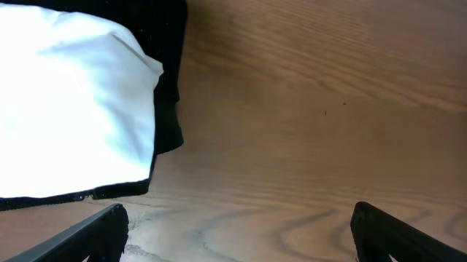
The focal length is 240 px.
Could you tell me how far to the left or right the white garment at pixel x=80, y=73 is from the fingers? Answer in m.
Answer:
left 0.117 metres
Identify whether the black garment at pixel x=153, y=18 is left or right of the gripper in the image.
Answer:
left
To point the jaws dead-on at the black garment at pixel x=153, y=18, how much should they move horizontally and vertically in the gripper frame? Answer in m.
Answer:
left 0.092 metres / up 0.070 metres
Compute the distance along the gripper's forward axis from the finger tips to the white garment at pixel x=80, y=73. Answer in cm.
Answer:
10.9 centimetres
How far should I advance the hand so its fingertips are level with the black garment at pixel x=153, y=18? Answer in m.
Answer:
0.225 metres
